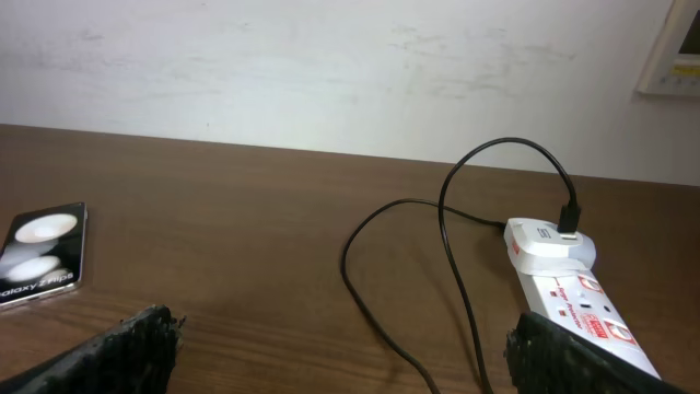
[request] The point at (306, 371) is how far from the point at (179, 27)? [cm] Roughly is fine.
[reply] Approximately 57 cm.
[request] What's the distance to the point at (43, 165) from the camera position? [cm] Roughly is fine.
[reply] About 56 cm.
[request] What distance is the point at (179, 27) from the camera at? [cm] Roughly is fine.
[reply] 58 cm from the camera.
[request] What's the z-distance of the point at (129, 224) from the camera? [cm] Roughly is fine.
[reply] 43 cm.
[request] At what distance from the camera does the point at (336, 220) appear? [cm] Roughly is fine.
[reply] Somewhere near 45 cm.
